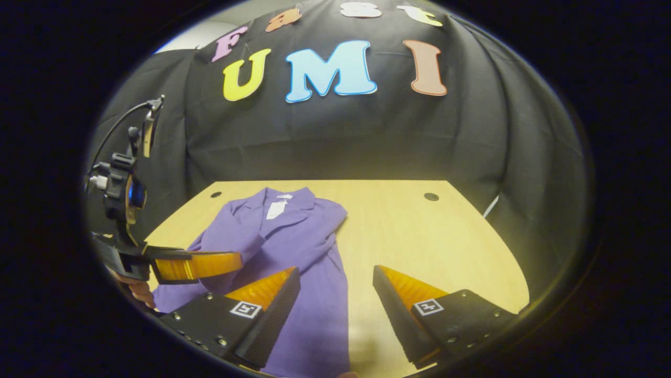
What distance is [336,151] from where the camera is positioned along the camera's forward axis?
0.607 m

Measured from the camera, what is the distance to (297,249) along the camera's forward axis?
30.3cm

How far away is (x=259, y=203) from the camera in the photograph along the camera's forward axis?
48.0cm

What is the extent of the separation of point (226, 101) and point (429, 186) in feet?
3.285

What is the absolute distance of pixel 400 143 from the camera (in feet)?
1.823

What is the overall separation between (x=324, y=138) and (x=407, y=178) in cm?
36.4

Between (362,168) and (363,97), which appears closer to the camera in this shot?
(363,97)

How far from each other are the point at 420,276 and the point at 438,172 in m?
0.503

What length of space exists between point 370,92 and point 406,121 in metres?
0.172

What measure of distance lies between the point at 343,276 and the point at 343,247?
82mm

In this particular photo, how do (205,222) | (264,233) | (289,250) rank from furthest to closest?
(205,222)
(264,233)
(289,250)

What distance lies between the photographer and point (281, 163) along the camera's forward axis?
0.670m

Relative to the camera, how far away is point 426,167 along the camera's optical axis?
0.583 meters

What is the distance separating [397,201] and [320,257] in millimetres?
299

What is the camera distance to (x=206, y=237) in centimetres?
32.2

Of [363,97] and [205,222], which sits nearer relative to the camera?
[205,222]

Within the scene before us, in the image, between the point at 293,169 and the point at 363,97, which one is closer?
the point at 363,97

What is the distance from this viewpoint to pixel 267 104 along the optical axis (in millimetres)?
564

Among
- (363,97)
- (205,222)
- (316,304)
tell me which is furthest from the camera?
(363,97)

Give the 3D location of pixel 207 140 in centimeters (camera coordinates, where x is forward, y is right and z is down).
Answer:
(68.2, -71.4, -33.3)

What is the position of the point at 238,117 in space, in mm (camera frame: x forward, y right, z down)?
(606, -453, -396)

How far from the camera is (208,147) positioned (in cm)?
70.3

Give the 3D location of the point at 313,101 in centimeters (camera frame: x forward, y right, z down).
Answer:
(52.5, -8.7, -38.3)
